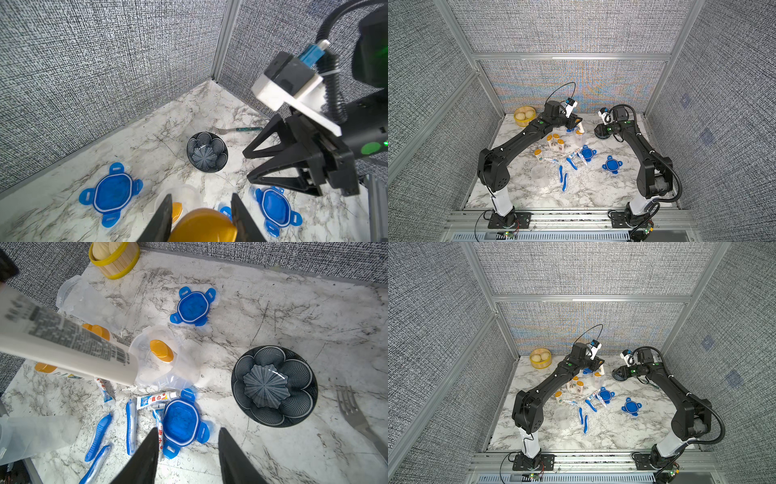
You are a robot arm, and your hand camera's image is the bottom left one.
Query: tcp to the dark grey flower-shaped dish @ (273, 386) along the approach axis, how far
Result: 0.136 m
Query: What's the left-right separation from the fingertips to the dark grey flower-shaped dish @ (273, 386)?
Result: 0.150 m right
